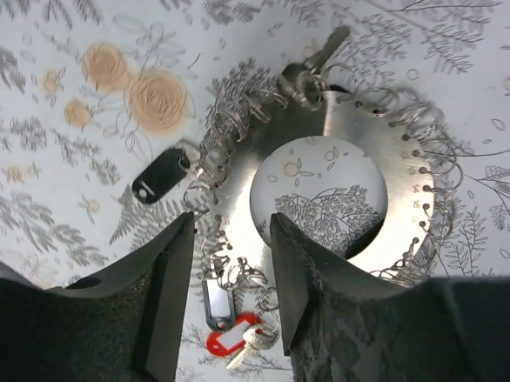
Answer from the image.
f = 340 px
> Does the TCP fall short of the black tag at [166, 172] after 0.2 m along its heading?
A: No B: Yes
A: No
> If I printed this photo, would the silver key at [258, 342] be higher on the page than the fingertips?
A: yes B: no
B: no
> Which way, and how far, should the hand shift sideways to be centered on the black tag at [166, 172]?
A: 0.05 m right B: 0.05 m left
B: 0.05 m left
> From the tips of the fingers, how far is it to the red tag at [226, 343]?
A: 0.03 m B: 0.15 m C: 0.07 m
B: 0.15 m
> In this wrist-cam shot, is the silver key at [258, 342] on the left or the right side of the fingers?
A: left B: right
B: right
